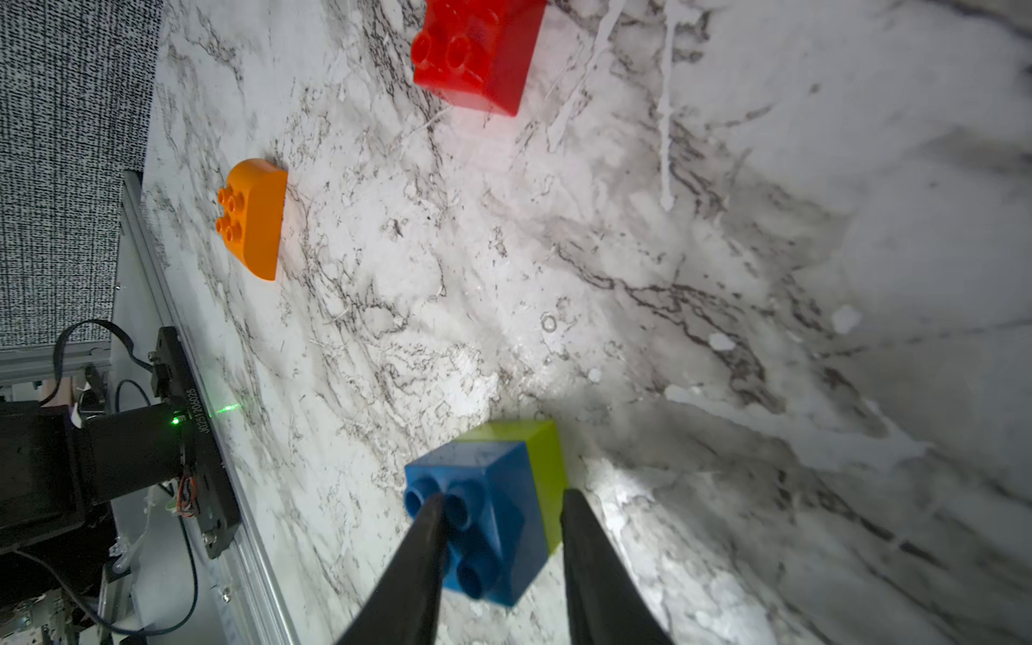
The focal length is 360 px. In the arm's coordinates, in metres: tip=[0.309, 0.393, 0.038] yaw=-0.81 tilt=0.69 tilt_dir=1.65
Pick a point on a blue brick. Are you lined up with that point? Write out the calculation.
Blue brick: at (481, 471)
Spot straight below the gripper: (504, 518)
Error right in the image ≈ -0.001 m
Error up in the image ≈ 0.015 m
Image right, in the arm's axes = (cos(yaw), sin(yaw)) = (cos(-0.81), sin(-0.81)) = (0.689, -0.724)
Image up, in the arm's axes = (-sin(yaw), cos(yaw)) = (0.724, 0.689)
Move = error right * image right + error up * image up = -0.001 * (0.689, -0.724) + 0.015 * (0.724, 0.689) = (0.010, 0.011) m
Goal = tip + move = (0.309, 0.393) + (0.010, 0.011) = (0.319, 0.404) m
Length of the move = sqrt(0.010^2 + 0.011^2) = 0.015 m
Lined up (within 0.02 m)? 0.015 < 0.02, so yes
